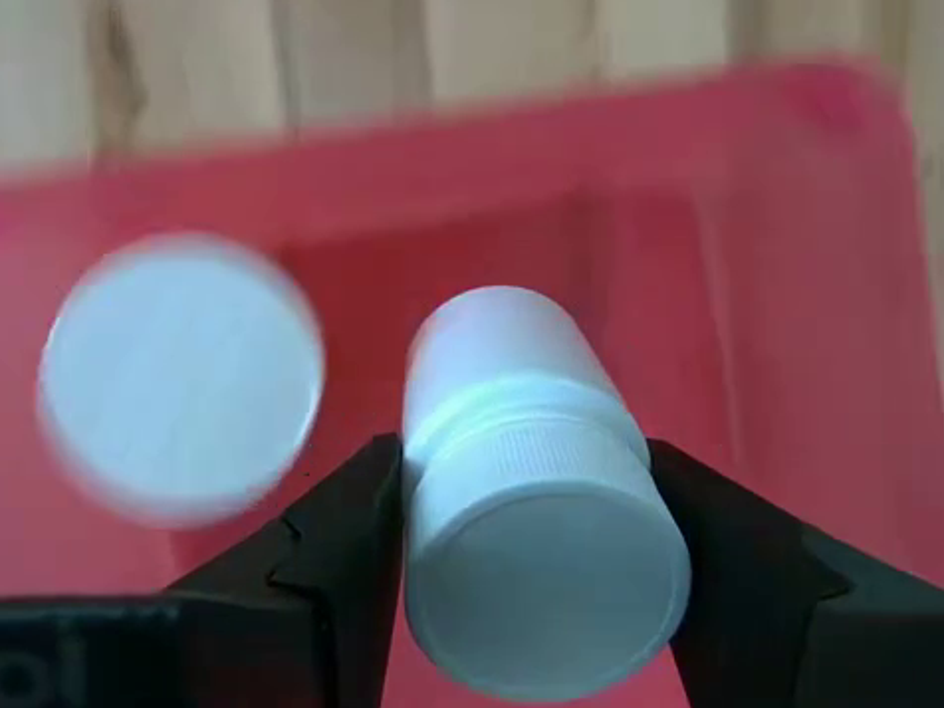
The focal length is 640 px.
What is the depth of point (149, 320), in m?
0.11
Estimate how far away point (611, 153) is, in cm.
18.5
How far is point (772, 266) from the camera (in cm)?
19.5
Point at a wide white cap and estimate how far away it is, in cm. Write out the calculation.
Pixel: (179, 395)
Edge pixels: (56, 317), (305, 441)
Size in pixels = √((305 - 56)² + (441 - 317)²) = 278 px
True size ≈ 4.5 cm
Distance = focal length × true size / size in pixels = 640 × 4.5 / 278 = 10.4 cm
